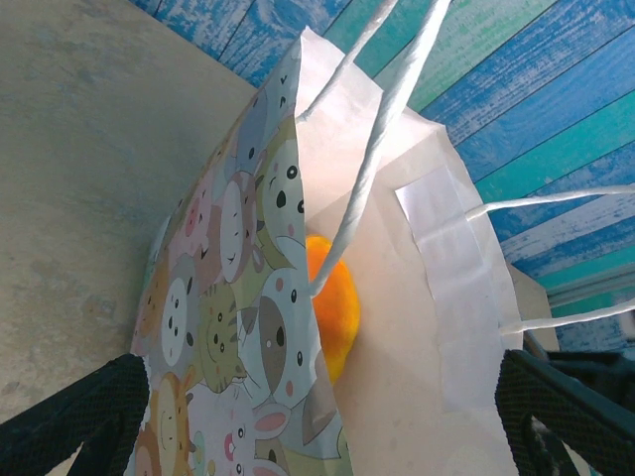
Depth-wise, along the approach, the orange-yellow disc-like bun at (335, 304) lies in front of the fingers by 15 cm.
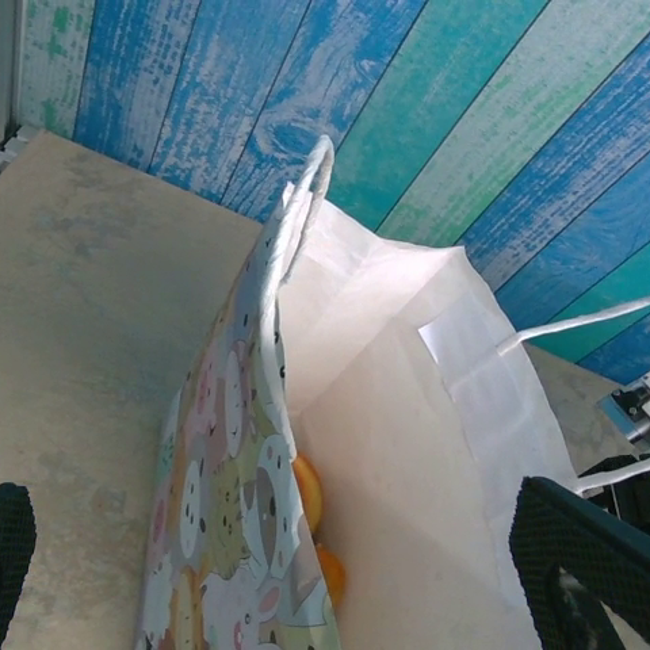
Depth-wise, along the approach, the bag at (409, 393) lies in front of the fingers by 20 cm.
